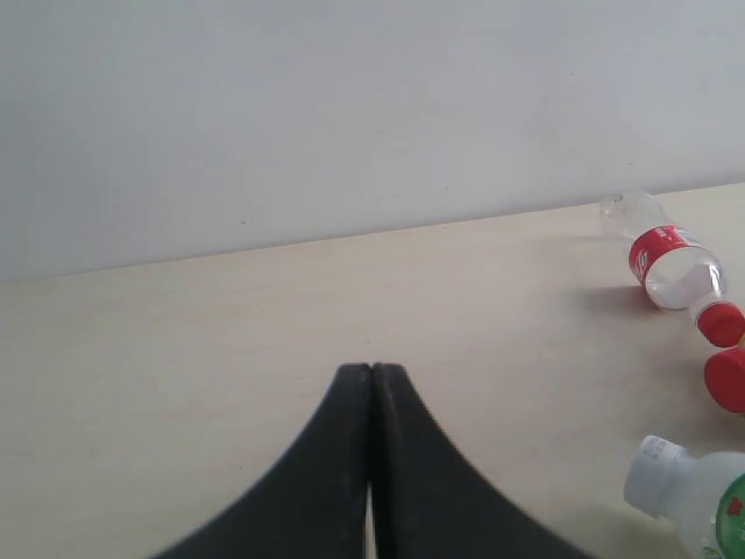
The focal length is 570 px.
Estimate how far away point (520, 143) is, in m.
0.698
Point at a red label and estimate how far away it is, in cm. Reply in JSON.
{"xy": [664, 239], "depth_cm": 50.4}
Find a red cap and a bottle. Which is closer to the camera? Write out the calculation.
Red cap: at (719, 323), depth ≈ 40.1 cm
Bottle: at (679, 273), depth ≈ 47.8 cm
Comparison: 40.1 < 47.8
Closer: red cap
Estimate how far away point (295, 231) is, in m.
0.702
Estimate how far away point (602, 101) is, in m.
0.690
